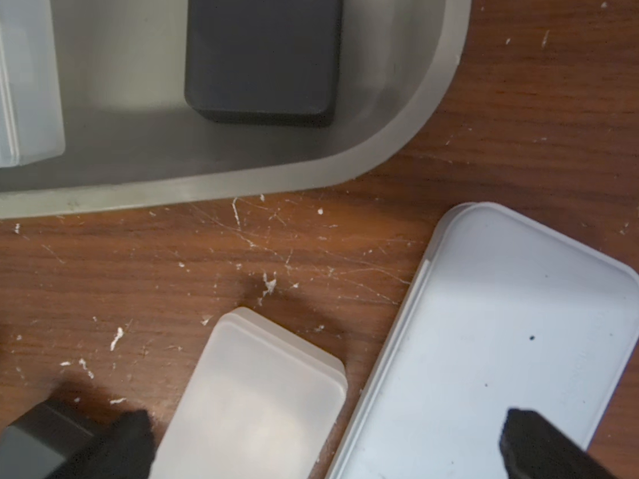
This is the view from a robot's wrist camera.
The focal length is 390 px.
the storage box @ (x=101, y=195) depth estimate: 0.14 m
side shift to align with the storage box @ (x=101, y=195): 0.07 m left
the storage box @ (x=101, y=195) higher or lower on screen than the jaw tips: higher
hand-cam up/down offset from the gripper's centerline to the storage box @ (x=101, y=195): 0.03 m up
